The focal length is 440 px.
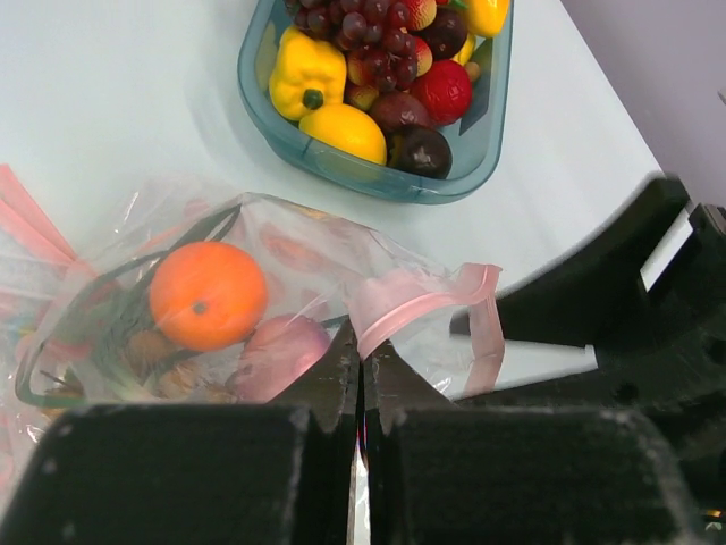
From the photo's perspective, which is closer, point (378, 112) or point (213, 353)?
point (213, 353)

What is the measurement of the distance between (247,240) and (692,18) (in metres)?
0.605

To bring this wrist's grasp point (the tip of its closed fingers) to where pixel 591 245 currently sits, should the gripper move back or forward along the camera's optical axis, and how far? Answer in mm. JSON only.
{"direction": "forward", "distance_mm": 46}

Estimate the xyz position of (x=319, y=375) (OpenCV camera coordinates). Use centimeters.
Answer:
(-1.0, 2.3, 9.5)

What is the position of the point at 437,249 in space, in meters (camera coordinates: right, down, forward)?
(0.070, -0.020, 0.450)

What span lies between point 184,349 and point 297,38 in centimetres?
28.6

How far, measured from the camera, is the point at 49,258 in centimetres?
33.5

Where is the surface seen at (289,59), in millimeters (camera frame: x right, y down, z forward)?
(-69, -185, 390)

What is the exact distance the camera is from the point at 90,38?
40.2cm

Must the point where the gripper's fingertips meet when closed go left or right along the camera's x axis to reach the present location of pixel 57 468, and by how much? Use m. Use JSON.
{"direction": "left", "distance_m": 0.020}

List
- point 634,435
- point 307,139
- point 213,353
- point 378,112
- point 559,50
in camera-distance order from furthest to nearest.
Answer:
point 559,50
point 378,112
point 307,139
point 213,353
point 634,435

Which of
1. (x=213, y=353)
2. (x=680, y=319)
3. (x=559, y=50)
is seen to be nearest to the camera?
(x=680, y=319)

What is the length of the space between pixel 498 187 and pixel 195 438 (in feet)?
1.666

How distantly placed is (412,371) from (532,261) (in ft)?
1.394

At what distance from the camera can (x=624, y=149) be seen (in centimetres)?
59.3

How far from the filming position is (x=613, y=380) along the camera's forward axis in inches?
5.87

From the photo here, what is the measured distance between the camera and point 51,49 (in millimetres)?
387

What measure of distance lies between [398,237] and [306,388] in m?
0.359

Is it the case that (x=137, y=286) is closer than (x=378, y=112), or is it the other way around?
(x=137, y=286)

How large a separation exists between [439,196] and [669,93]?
0.443m

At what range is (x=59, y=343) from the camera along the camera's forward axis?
308 mm

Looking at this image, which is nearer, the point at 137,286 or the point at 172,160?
the point at 137,286

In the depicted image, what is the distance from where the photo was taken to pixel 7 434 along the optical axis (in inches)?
11.42

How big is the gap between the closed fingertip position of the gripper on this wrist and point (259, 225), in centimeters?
22.7

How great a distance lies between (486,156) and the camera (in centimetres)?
40.6

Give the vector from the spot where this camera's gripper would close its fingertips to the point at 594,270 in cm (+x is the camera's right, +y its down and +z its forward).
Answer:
(10.3, -1.7, 4.6)

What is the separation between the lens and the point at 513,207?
0.500 metres
